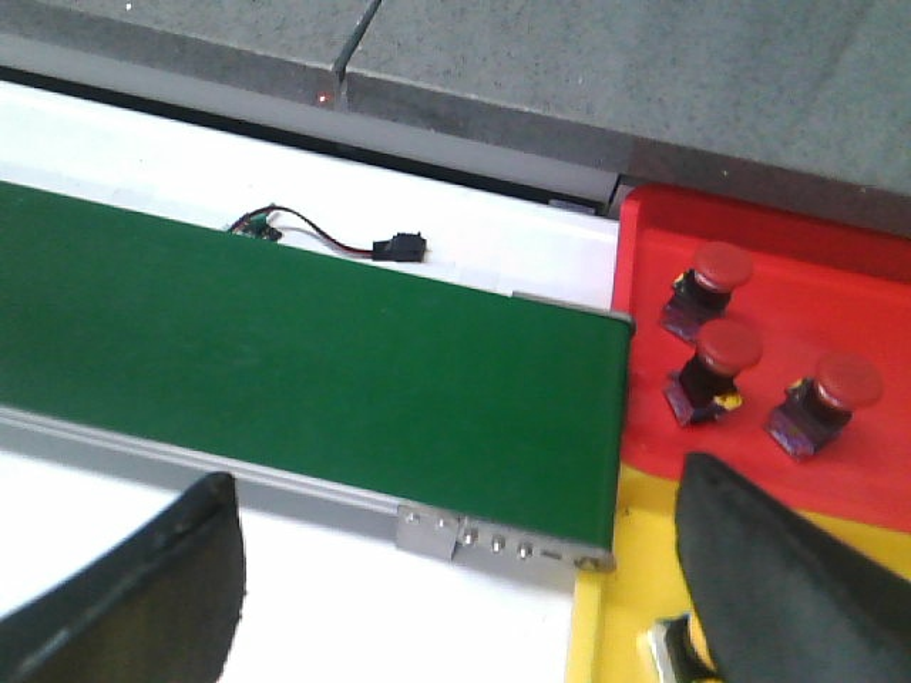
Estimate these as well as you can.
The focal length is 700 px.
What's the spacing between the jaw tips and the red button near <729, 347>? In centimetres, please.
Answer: Estimated at 34.1 cm.
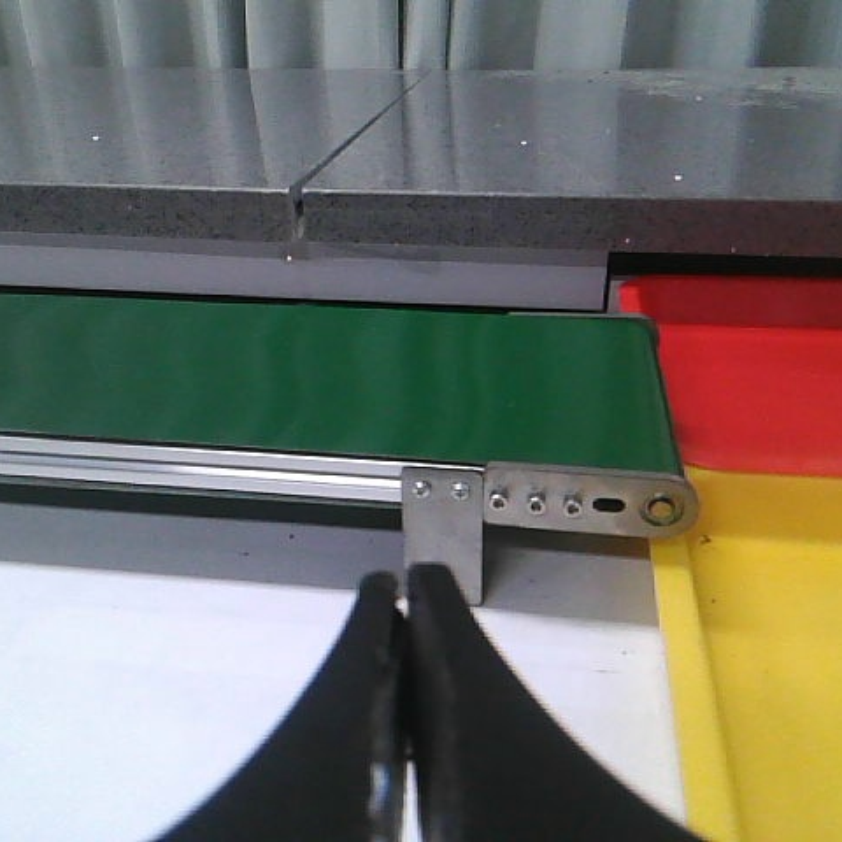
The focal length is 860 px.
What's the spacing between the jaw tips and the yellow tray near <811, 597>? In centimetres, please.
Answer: Estimated at 30.5 cm.
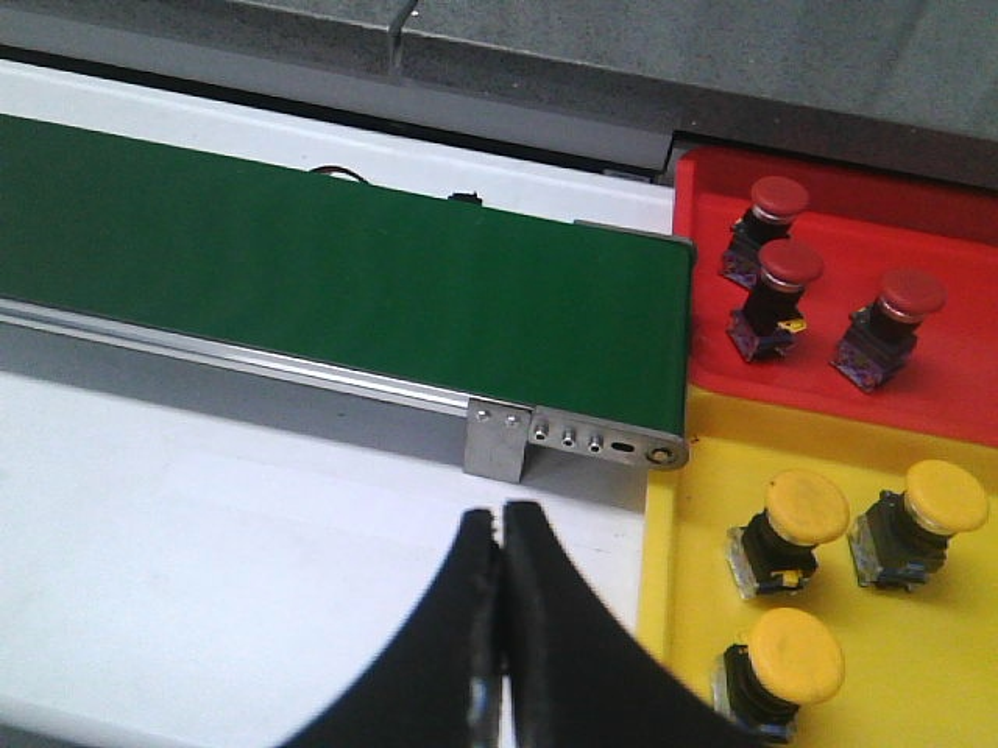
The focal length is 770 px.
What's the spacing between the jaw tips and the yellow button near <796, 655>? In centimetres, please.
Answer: Estimated at 24.1 cm.
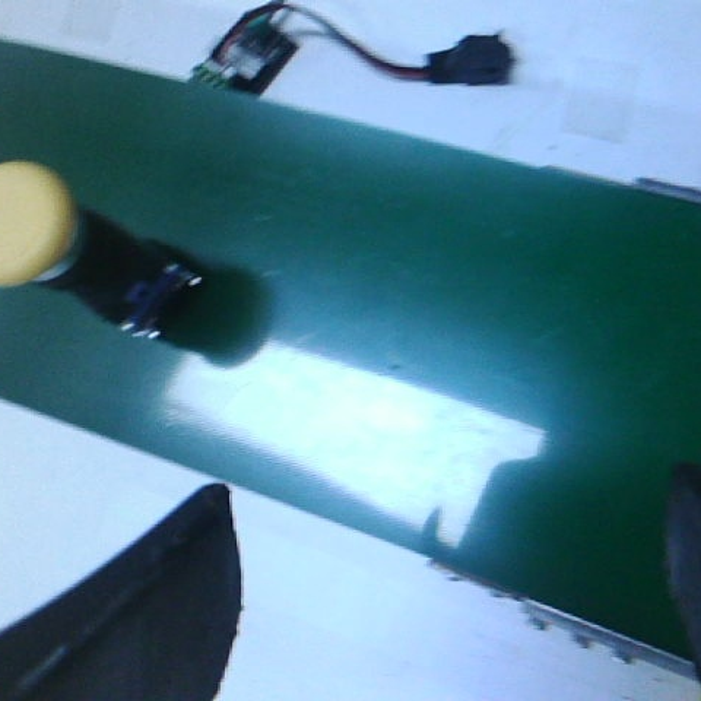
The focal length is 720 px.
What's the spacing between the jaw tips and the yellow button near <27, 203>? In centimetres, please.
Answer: Estimated at 15.8 cm.
